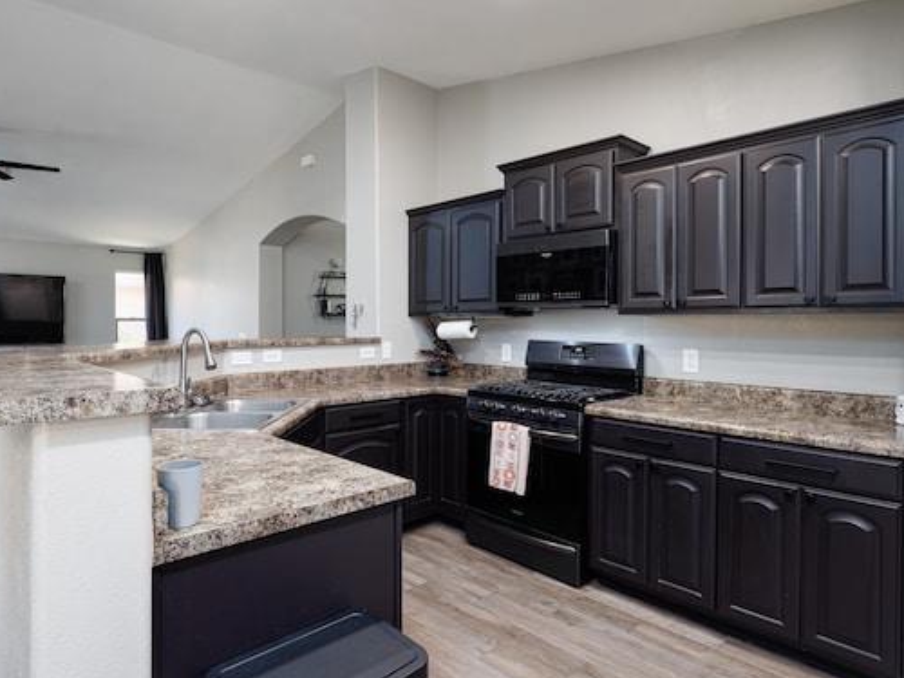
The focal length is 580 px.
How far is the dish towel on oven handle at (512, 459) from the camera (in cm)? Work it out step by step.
Edges: (512, 422), (507, 492)
Real span ~ 36.5 cm
Apparent span = sqrt((512 - 507)**2 + (492 - 422)**2) = 70 px
Distance = focal length * real span / apparent span = 580 * 36.5 / 70 = 302.4 cm
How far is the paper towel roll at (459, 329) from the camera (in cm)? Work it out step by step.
Edges: (435, 331), (478, 328)
Real span ~ 28.6 cm
Apparent span = sqrt((478 - 435)**2 + (331 - 328)**2) = 43 px
Distance = focal length * real span / apparent span = 580 * 28.6 / 43 = 385.8 cm
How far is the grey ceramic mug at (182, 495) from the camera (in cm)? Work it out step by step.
Edges: (179, 459), (179, 530)
Real span ~ 12.5 cm
Apparent span = 530 - 459 = 71 px
Distance = focal length * real span / apparent span = 580 * 12.5 / 71 = 102.1 cm
